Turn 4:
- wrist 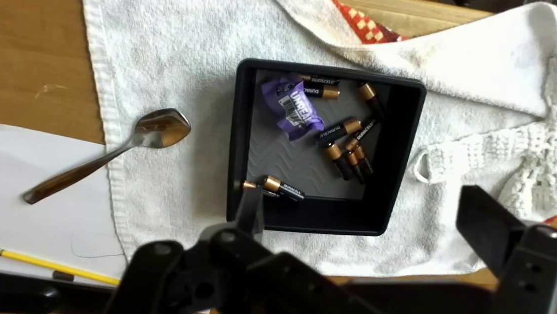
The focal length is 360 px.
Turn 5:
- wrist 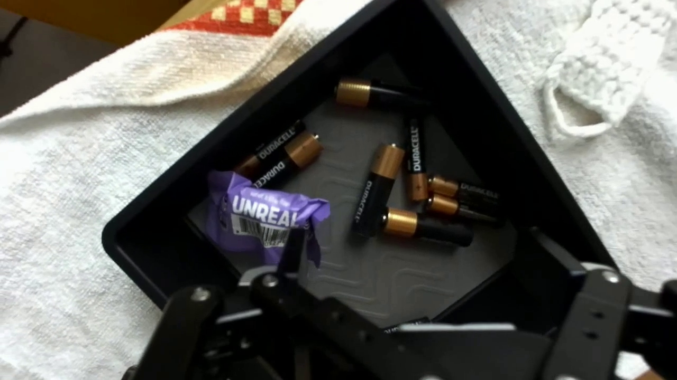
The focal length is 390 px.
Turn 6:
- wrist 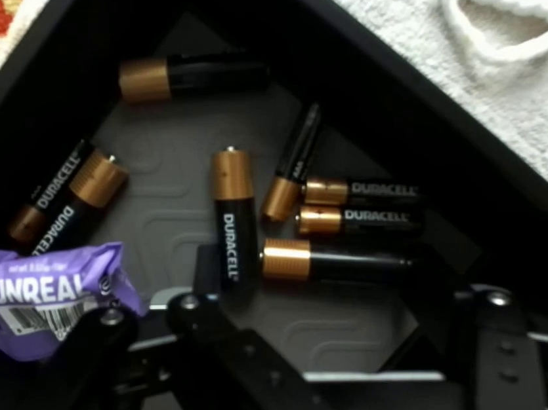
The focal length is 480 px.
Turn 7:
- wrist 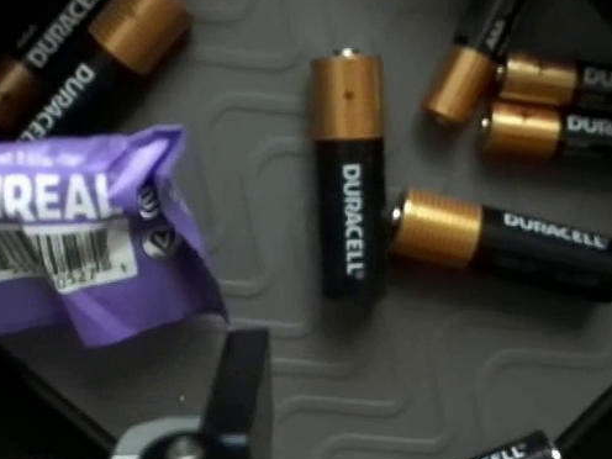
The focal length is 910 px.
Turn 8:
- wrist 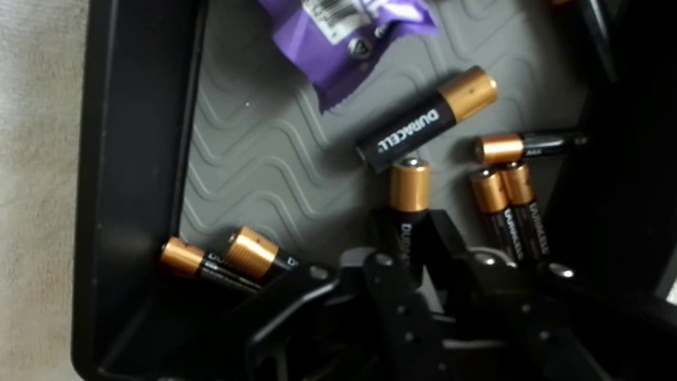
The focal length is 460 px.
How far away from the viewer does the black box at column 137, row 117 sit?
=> 12.6cm
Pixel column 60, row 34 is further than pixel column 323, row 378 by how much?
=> 3.1cm
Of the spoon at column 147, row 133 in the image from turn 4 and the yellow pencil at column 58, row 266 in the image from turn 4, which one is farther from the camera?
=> The yellow pencil
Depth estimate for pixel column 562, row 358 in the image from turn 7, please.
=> 19.6cm
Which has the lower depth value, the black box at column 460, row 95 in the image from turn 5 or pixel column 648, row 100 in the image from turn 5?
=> The black box at column 460, row 95 in the image from turn 5
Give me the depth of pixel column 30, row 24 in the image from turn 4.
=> 33.7cm
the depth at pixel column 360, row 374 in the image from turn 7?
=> 19.8cm
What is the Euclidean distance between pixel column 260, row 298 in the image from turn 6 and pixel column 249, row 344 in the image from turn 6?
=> 8.1cm
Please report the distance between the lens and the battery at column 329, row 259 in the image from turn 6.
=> 16.1cm
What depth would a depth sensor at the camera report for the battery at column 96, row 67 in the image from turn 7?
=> 17.5cm
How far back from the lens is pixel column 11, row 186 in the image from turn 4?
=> 40.7cm
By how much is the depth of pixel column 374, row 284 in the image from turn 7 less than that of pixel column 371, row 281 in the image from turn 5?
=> 4.2cm
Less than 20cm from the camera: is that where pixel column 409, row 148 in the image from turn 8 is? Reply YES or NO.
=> YES
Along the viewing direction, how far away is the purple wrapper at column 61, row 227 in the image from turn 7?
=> 15.8cm
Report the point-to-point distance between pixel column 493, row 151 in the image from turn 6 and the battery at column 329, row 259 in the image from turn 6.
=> 5.9cm
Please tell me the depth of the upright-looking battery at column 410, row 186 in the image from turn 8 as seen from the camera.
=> 16.0cm
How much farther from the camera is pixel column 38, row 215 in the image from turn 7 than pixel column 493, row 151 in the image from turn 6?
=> 3.0cm
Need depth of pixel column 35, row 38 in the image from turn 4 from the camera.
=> 34.2cm
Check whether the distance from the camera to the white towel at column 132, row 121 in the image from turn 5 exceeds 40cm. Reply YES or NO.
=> NO
